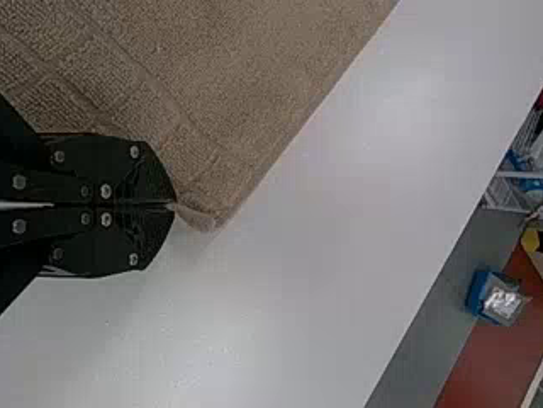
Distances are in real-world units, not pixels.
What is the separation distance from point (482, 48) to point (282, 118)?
0.221m

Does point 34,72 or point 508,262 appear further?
point 508,262

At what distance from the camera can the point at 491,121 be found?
0.339 metres

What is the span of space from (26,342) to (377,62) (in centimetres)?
27.3

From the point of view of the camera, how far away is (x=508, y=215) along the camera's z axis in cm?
181.6

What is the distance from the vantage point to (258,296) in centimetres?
24.0

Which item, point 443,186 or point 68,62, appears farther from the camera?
point 443,186

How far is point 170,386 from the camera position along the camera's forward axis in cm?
21.9

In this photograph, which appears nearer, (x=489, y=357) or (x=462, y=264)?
(x=462, y=264)

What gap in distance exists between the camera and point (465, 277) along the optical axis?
66.83 inches

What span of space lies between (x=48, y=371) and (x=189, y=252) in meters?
0.088

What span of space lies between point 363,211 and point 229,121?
0.122 metres

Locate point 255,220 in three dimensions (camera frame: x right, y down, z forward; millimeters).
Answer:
(-10, 10, 234)

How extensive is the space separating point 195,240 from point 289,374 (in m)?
0.121

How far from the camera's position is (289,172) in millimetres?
242

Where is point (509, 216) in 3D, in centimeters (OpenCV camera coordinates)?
(123.4, 6.6, 182.4)

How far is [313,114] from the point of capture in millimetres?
246

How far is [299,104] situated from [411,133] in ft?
0.349

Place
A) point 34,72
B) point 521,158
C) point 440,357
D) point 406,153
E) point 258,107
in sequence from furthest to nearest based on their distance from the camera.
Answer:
point 440,357 → point 521,158 → point 406,153 → point 258,107 → point 34,72

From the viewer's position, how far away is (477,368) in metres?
1.839

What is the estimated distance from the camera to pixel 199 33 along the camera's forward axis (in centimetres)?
20.6

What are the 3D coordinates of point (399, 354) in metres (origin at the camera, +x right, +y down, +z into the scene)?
(0.544, 0.637, 1.527)

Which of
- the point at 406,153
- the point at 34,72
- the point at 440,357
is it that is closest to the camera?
the point at 34,72
